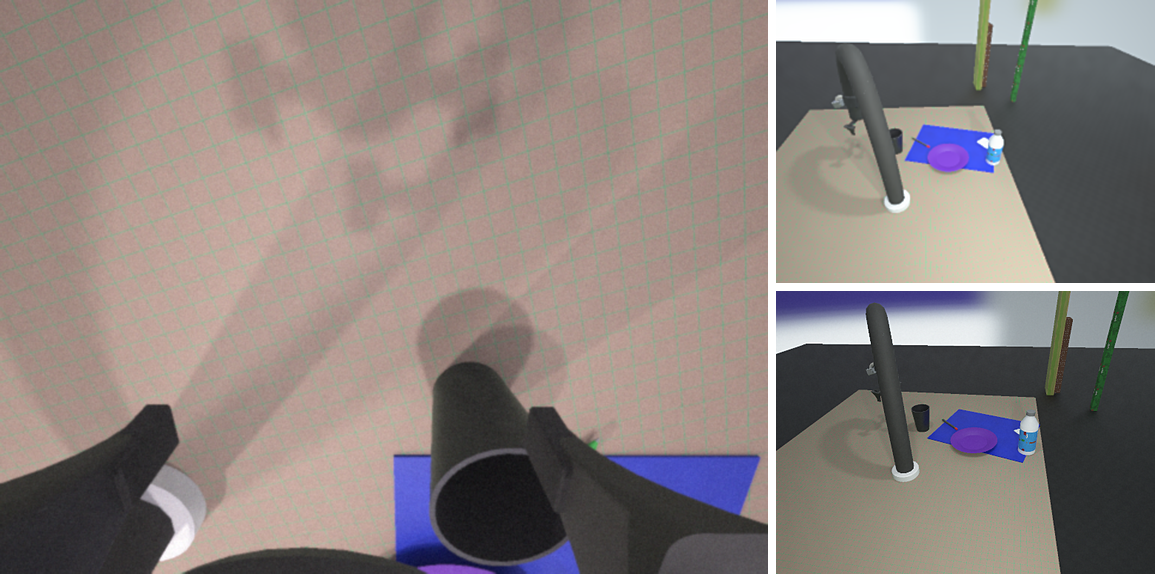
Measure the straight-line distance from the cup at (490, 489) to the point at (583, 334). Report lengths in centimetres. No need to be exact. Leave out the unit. 13
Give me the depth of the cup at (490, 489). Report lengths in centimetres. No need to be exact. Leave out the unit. 23
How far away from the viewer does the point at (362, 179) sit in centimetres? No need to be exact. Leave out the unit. 24
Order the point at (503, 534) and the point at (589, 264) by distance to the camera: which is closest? point at (503, 534)
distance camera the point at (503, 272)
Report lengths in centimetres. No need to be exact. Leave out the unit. 25
